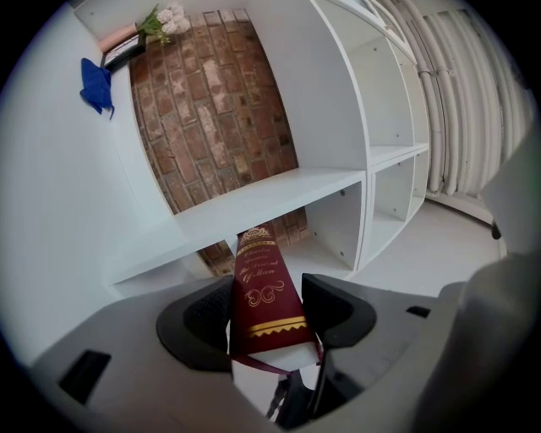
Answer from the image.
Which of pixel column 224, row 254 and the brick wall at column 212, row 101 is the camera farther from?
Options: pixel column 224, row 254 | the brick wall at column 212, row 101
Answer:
pixel column 224, row 254
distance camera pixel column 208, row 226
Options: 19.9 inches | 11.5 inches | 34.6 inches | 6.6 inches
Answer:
6.6 inches
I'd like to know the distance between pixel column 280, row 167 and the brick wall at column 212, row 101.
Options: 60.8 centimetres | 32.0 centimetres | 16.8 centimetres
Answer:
32.0 centimetres
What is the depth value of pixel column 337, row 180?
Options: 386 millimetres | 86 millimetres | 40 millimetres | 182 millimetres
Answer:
182 millimetres
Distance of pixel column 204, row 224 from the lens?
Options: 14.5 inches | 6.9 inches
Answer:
6.9 inches
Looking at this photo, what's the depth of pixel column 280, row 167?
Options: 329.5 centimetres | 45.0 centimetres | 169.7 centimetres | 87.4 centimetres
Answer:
45.0 centimetres
